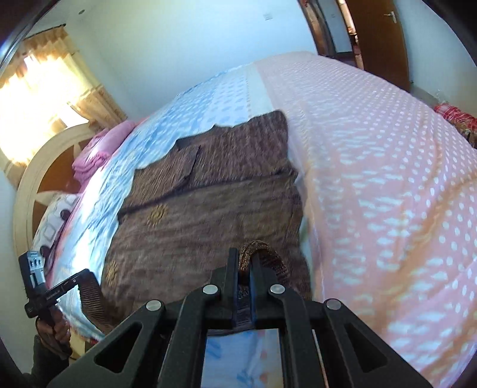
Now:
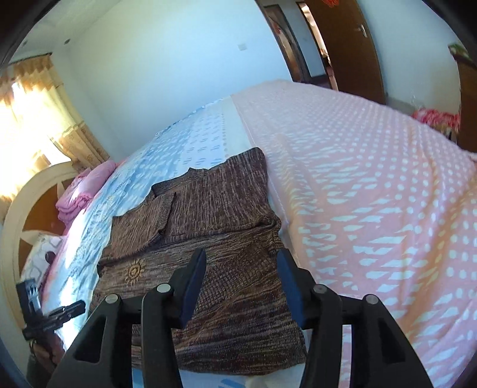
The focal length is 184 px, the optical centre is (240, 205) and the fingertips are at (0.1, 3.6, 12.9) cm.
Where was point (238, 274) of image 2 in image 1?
[257, 213]
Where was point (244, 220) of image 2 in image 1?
[265, 169]
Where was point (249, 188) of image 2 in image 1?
[270, 143]
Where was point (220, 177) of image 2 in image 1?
[243, 133]
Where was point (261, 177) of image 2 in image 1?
[282, 135]
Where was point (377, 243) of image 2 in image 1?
[380, 201]
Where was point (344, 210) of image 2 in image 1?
[354, 170]
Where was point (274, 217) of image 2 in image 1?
[292, 168]
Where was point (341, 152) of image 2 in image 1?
[356, 122]
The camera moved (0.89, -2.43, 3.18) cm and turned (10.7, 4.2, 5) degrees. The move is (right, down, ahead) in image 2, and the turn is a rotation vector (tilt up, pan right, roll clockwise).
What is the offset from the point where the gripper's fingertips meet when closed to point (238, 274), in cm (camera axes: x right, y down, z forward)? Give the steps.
In image 1: (257, 213)
Lens distortion: too large to triangulate
Depth by eye ≈ 18.8 cm
Right of the camera ≈ -0.3 cm
Down from the camera ≈ 7.4 cm
Offset = (right, down, depth) − fingertips = (-0.3, 7.4, 18.8) − (0.1, 3.6, 12.9) = (-0.4, 3.8, 5.9) cm
Between the fingers? no
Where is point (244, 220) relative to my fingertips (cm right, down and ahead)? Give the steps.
In image 1: (265, 169)
Lens distortion: too large to triangulate
Depth by eye ≈ 24.0 cm
Right of the camera = (x − centre x) × depth ÷ focal length = (244 − 240) × 24.0 ÷ 184 = 0.5 cm
Down from the camera = (y − centre y) × depth ÷ focal length = (220 − 205) × 24.0 ÷ 184 = 2.0 cm
Offset = (right, down, depth) − fingertips = (0.5, 2.0, 24.0) − (0.1, 3.6, 12.9) = (0.4, -1.6, 11.1) cm
Between the fingers? no
